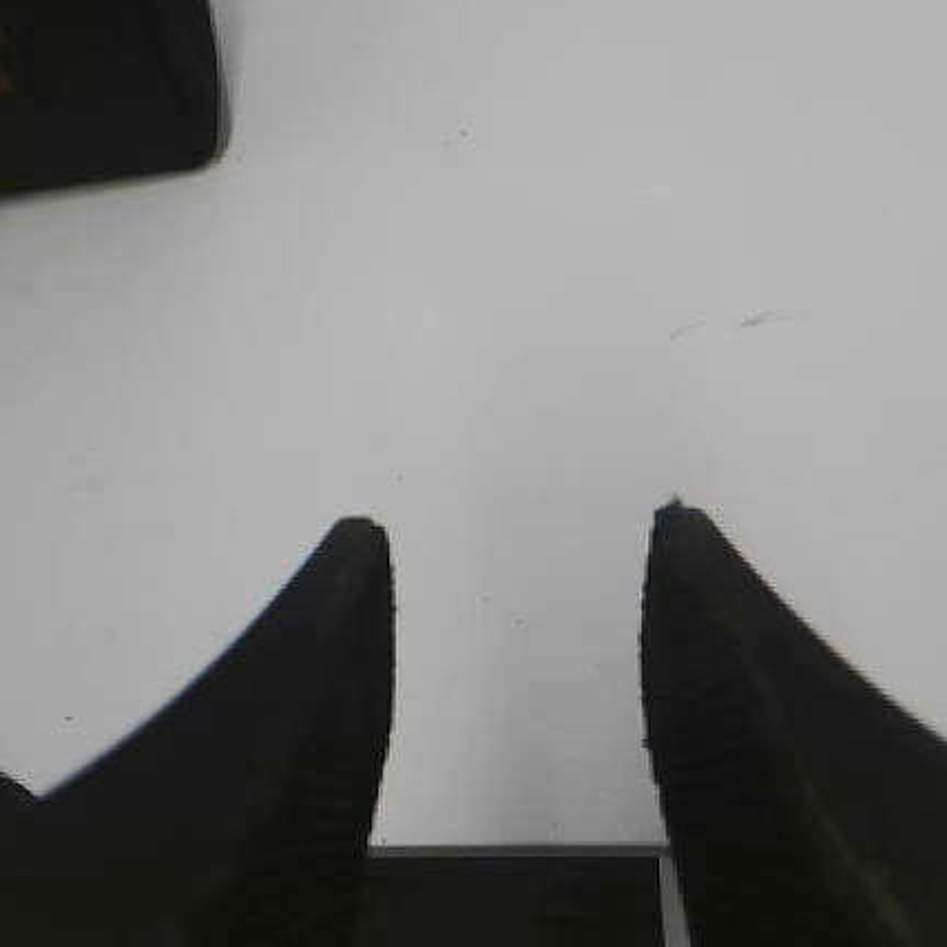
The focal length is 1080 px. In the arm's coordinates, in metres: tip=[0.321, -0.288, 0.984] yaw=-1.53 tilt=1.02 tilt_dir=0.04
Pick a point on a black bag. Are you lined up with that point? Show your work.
Black bag: pixel (32, 40)
Spot straight below the gripper: (512, 904)
Offset right in the image ≈ -0.143 m
Offset up in the image ≈ 0.224 m
Image right, in the arm's axes = (cos(yaw), sin(yaw)) = (cos(-1.53), sin(-1.53)) = (0.041, -0.999)
Image up, in the arm's axes = (-sin(yaw), cos(yaw)) = (0.999, 0.041)
Move = offset right × image right + offset up × image up = -0.143 × (0.041, -0.999) + 0.224 × (0.999, 0.041) = (0.218, 0.152) m
New position = tip + move = (0.321, -0.288) + (0.218, 0.152) = (0.539, -0.136) m
Distance to move = √(0.218² + 0.152²) = 0.266 m
Lined up (within 0.02 m)? 0.266 ≥ 0.02, so no
